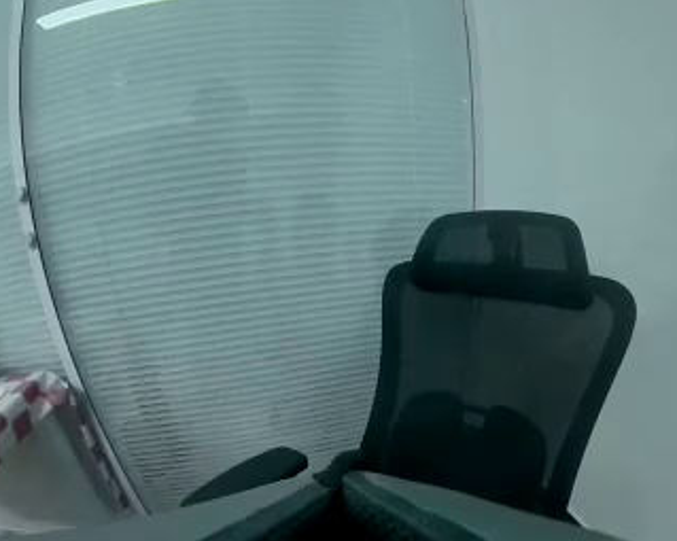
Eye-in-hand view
### Could you figure out which of the chair near <499, 351> and the spot at <467, 73> is farther away?
The spot at <467, 73> is the farther one.

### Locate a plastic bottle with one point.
I don't see any plastic bottle in this image.

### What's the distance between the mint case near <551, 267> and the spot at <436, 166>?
I don't see a mint case.

